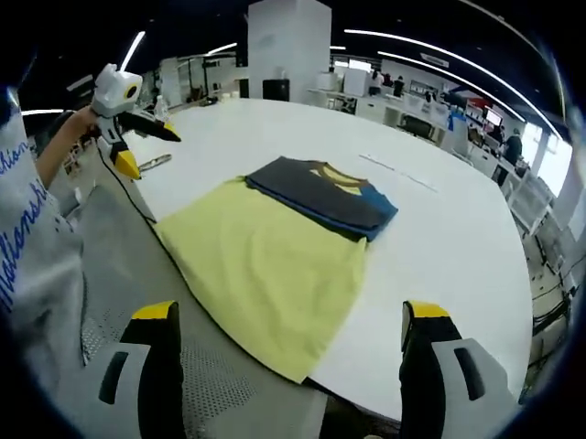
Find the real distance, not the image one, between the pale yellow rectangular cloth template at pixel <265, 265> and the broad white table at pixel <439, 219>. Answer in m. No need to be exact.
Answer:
Close to 0.41 meters.
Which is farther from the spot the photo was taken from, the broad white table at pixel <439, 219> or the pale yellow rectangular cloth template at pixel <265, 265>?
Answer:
The broad white table is further away.
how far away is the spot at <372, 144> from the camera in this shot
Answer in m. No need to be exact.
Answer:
Approximately 0.67 meters.
